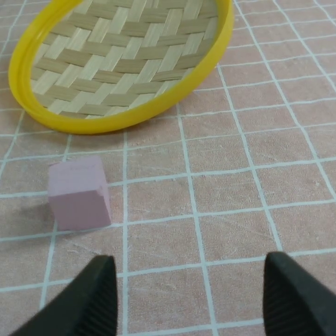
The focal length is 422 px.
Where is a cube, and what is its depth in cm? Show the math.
Position in the image: (79, 193)
Endpoints: (72, 159), (84, 230)
Apparent size = sqrt((84 - 72)**2 + (230 - 159)**2) = 72 px
Physical size ~ 4.9 cm
Distance = focal length * physical size / apparent size = 422 * 4.9 / 72 = 28.7 cm
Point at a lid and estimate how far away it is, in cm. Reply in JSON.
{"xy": [125, 51], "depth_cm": 42.9}
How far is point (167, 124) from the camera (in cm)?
37.0
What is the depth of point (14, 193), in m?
0.320
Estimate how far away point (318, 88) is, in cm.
39.4
